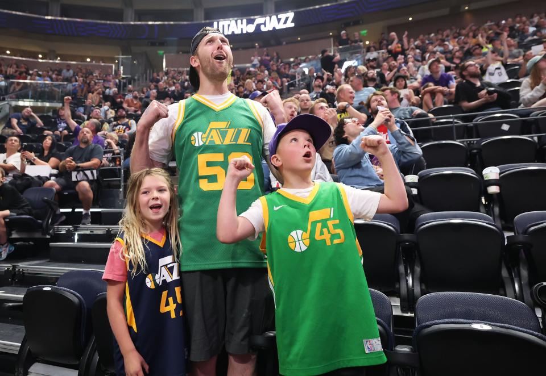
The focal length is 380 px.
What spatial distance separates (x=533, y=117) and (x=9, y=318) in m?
6.00

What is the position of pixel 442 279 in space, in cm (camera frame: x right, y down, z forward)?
(107, 58, 238)

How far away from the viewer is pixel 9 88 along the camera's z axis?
474 inches

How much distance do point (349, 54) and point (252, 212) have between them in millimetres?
12557

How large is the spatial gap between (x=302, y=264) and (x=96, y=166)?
4685 millimetres

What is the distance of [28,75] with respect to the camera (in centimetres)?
1616

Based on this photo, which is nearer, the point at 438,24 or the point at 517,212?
the point at 517,212

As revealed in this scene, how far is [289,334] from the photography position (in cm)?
138

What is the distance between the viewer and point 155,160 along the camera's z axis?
5.73ft

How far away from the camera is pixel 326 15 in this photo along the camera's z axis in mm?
18984

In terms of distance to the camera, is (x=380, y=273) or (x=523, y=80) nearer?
(x=380, y=273)

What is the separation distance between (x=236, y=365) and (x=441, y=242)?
151 centimetres

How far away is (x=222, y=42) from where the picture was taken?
177 cm

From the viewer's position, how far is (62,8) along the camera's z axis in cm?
2111

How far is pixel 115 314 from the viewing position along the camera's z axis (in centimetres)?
158

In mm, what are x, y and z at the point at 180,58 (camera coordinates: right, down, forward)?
(-5306, -7415, 21484)

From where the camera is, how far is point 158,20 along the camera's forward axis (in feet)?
73.8

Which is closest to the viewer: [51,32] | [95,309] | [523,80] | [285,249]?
[285,249]

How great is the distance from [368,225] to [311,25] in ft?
64.2

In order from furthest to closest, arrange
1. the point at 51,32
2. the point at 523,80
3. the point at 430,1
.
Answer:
the point at 51,32
the point at 430,1
the point at 523,80

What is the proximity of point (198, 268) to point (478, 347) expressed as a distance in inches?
43.0

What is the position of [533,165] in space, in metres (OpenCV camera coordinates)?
(2.32, -0.20, 3.35)

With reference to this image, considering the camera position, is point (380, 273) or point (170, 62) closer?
point (380, 273)
